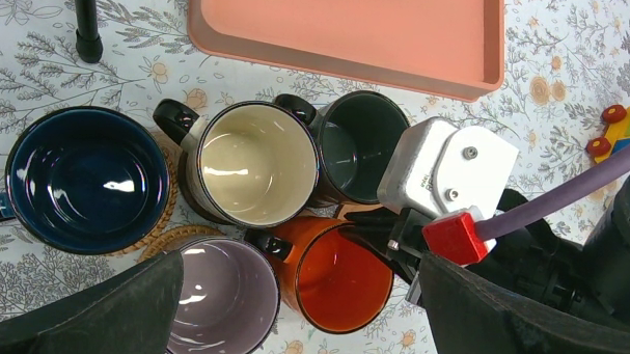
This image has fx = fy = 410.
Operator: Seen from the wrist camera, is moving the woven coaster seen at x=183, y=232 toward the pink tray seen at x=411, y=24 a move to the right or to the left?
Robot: right
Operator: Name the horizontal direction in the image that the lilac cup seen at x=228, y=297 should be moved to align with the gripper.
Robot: right
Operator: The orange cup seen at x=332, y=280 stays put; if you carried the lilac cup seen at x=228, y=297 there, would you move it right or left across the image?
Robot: right
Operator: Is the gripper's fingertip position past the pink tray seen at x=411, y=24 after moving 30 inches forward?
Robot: yes
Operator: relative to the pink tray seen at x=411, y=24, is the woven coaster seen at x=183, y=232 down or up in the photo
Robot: down
